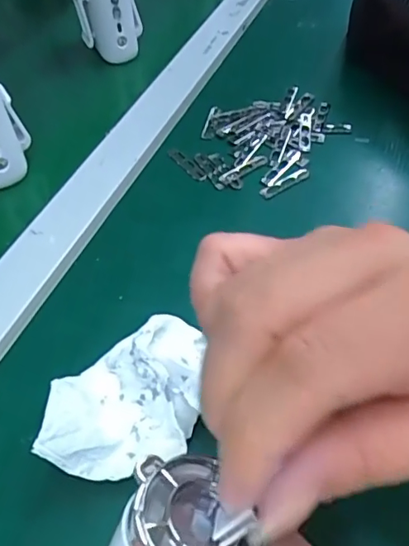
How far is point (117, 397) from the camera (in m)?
0.24
